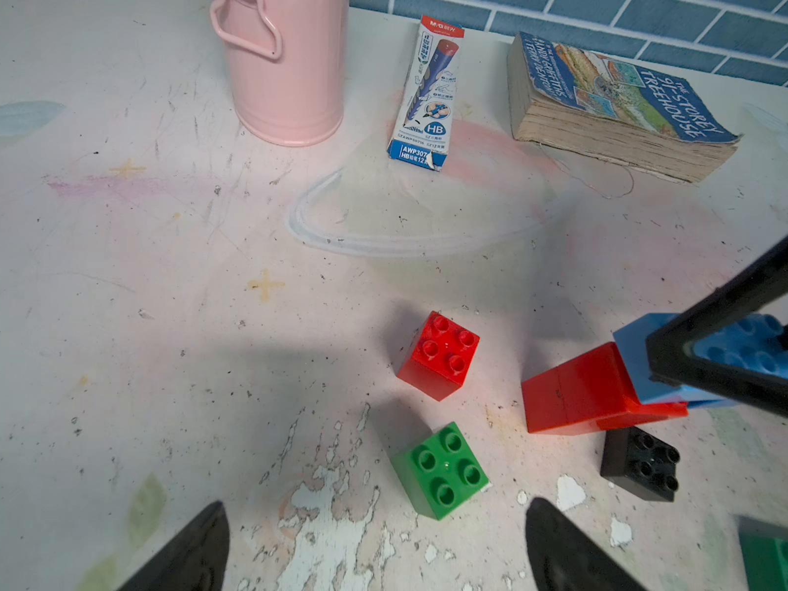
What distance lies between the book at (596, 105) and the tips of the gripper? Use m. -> Something like 0.371 m.
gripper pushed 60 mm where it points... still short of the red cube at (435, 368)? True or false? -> true
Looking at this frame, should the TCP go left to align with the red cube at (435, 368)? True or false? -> false
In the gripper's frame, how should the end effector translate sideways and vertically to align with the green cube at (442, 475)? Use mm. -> Shift 32 mm to the right and 49 mm down.
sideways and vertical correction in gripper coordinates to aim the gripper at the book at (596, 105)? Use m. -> The alignment correction needed for the book at (596, 105) in the tool frame is 0.201 m to the right and 0.112 m up.
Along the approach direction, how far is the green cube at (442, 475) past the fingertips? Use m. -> 0.049 m more.
